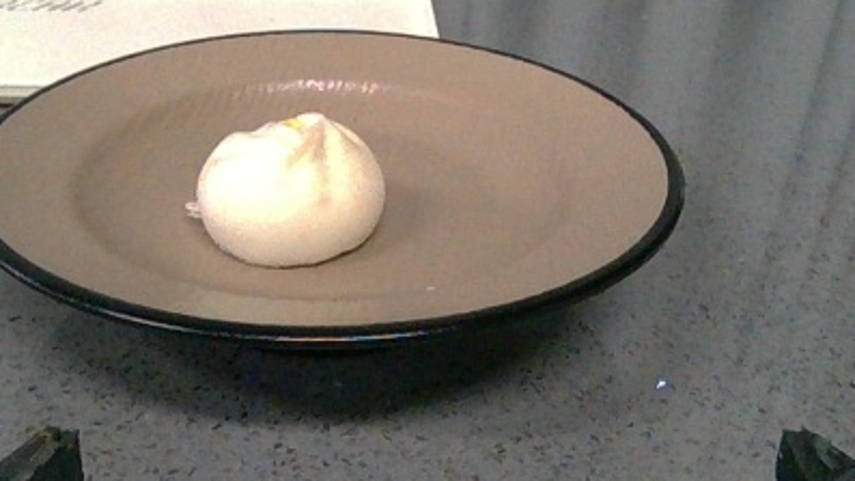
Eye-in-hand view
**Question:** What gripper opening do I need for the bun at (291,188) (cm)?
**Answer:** I'd estimate 5.7 cm.

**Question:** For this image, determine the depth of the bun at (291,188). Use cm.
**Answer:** Close to 24.7 cm.

